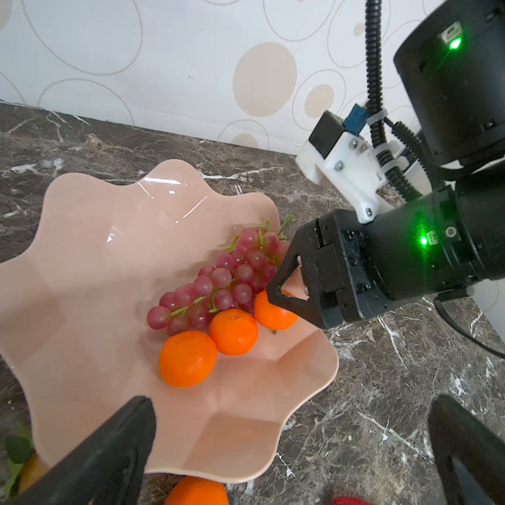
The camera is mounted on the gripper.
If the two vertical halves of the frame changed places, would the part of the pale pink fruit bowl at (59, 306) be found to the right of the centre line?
yes

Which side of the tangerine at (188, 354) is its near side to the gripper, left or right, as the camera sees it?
right

